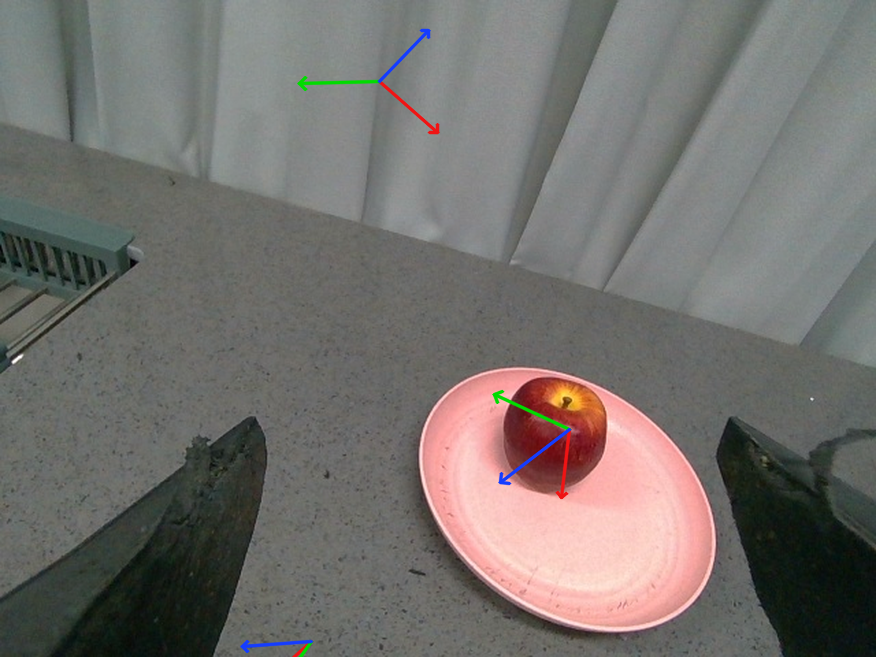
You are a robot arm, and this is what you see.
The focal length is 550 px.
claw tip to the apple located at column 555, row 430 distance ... 29 cm
